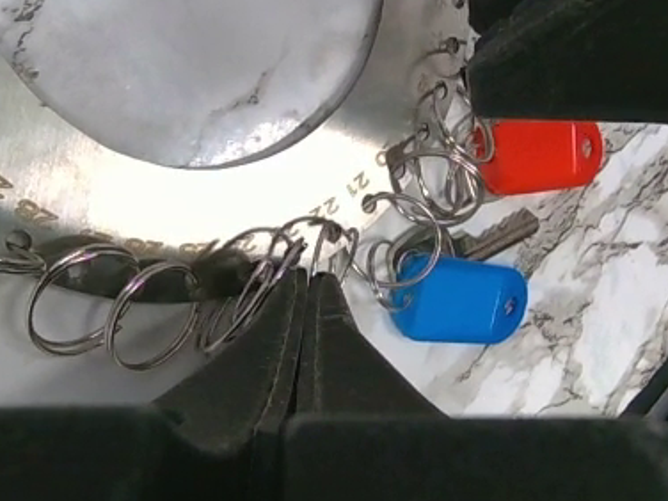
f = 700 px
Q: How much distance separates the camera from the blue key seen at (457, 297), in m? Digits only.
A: 0.180
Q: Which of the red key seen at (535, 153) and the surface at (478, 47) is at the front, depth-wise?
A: surface at (478, 47)
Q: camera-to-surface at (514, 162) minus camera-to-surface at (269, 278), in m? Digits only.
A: 0.025
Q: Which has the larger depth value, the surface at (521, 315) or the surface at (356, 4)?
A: surface at (521, 315)
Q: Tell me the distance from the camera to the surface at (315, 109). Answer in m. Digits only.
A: 0.155
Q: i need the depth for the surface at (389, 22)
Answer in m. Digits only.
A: 0.159
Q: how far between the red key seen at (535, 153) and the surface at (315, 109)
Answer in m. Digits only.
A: 0.061
